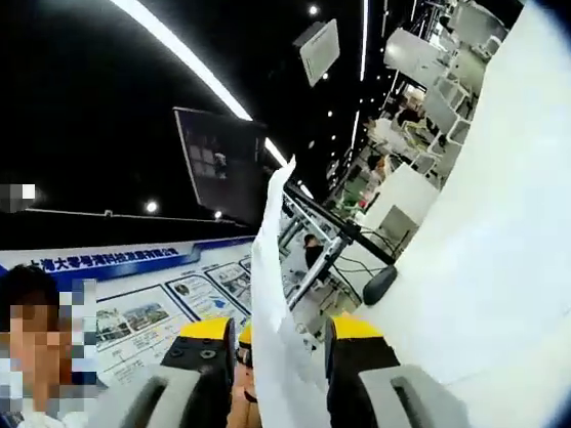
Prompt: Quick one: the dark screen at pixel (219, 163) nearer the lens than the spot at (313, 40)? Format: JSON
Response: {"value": true}

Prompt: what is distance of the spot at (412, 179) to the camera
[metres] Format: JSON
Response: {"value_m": 1.69}

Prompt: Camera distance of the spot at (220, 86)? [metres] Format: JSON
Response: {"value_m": 1.81}

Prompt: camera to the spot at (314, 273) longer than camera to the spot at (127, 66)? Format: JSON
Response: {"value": false}

